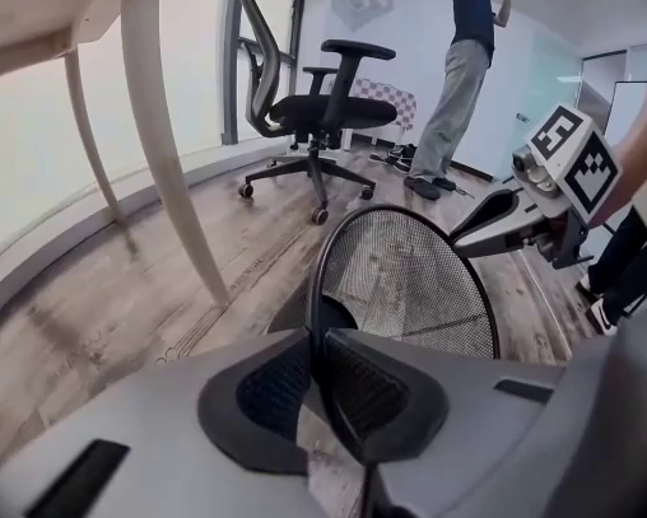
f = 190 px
nearer the camera, the surface at (x=144, y=214) or the surface at (x=291, y=111): The surface at (x=291, y=111).
the surface at (x=355, y=409) distance from viewpoint: 3.4 inches.
depth to the surface at (x=201, y=131): 40.9 inches.
the surface at (x=250, y=280) depth from viewpoint: 19.4 inches.
the surface at (x=201, y=131) ↔ the surface at (x=196, y=220) distance: 50.8 inches.
